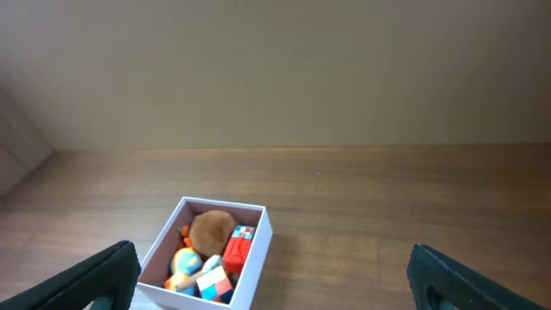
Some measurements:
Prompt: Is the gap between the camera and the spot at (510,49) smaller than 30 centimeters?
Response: no

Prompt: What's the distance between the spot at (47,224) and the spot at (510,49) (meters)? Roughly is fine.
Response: Best guess: 1.15 meters.

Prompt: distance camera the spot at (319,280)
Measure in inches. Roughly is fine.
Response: 20 inches.

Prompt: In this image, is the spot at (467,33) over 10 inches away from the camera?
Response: yes

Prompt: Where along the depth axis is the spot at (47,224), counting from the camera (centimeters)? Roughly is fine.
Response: I'd estimate 73 centimeters.

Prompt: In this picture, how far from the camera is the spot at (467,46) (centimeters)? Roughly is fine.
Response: About 55 centimeters from the camera.

